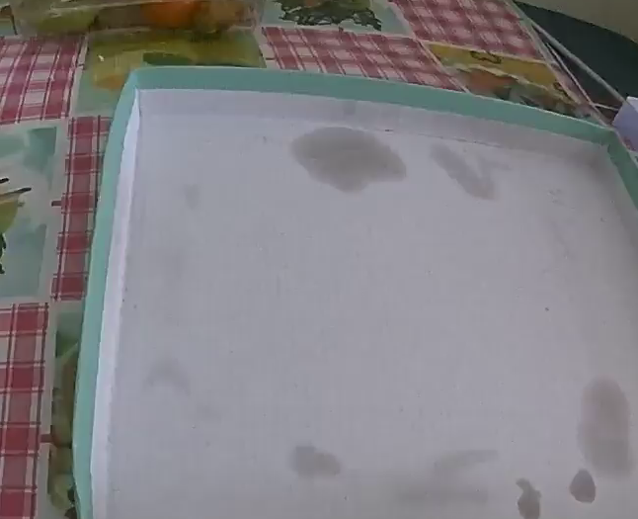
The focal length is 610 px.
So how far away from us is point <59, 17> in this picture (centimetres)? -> 35.8 centimetres
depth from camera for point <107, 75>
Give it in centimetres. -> 34.0 centimetres
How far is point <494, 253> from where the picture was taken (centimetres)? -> 29.7 centimetres
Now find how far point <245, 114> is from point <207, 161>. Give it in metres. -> 0.040 metres
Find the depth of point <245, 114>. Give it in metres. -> 0.317 metres
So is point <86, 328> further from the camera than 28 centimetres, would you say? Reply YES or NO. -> NO
